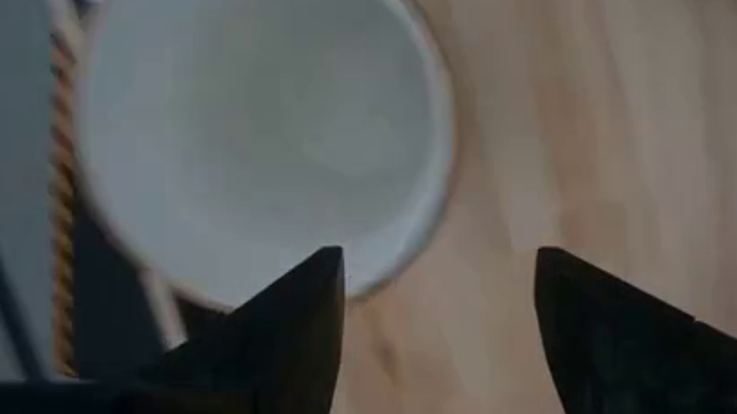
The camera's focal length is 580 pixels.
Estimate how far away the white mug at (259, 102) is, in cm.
23.4
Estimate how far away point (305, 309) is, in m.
0.078
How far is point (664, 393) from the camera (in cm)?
6.5
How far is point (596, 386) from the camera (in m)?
0.082
